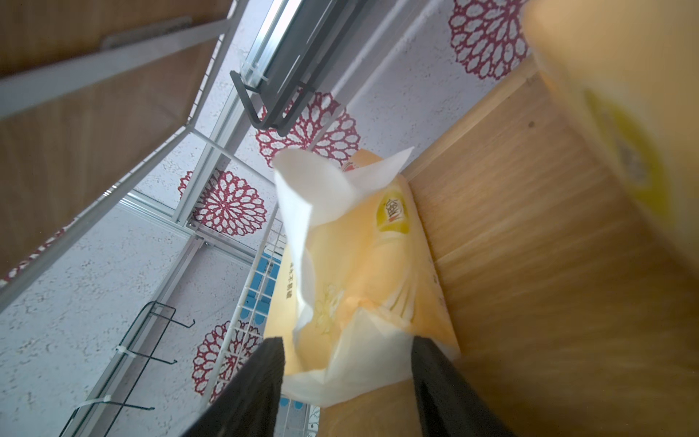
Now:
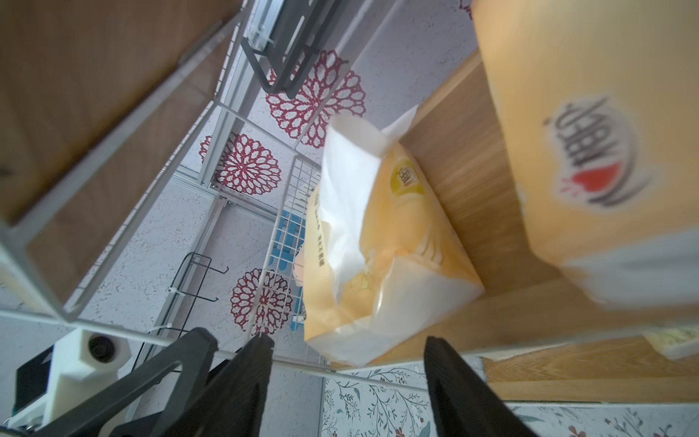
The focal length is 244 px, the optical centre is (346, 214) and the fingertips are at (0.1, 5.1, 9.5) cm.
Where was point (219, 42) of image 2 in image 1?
[188, 46]
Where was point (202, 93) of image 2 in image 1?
[171, 115]
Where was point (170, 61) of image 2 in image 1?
[87, 40]
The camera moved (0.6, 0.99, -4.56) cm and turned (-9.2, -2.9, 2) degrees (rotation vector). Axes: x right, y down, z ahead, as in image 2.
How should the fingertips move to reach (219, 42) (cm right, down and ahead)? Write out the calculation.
Match in image 1: (188, 46)
Lens distortion: small
Corrected for the turn = (188, 46) rotated by (9.2, 2.9, -2) degrees = (178, -6)
Parallax in y = -6 - 42 = -48 px
Pixels from centre = -6 - 214 = -220 px
Depth = (focal length · move down - pixels from centre · move ahead) / parallax = (244 · 0.99 - (-220) · (-4.56)) / (-48) = (241.56 - 1003.2) / (-48) = -761.64 / (-48) = 15.9 cm
Right of the camera ≈ -8.3 cm
Down from the camera ≈ -10.5 cm
From the fingertips = (right, down, depth) - fingertips = (-8.3, -10.5, 15.9) - (0.1, 5.1, 9.5) = (-8.4, -15.6, 6.4) cm
Would the fingertips close on that exact spot? no
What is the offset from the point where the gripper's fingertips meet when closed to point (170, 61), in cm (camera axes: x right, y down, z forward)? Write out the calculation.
Match in image 1: (87, 40)
Lens distortion: small
Corrected for the turn = (87, 40) rotated by (9.2, 2.9, -2) degrees = (73, -4)
Parallax in x = 73 - 170 = -97 px
Pixels from centre = 73 - 346 = -273 px
Depth = (focal length · move right - pixels from centre · move ahead) / parallax = (244 · 0.6 - (-273) · (-4.56)) / (-97) = (146.4 - 1244.88) / (-97) = -1098.48 / (-97) = 11.3 cm
Right of the camera ≈ -8.2 cm
Down from the camera ≈ -6.6 cm
From the fingertips = (right, down, depth) - fingertips = (-8.2, -6.6, 11.3) - (0.1, 5.1, 9.5) = (-8.3, -11.7, 1.8) cm
Would the fingertips close on that exact spot? no
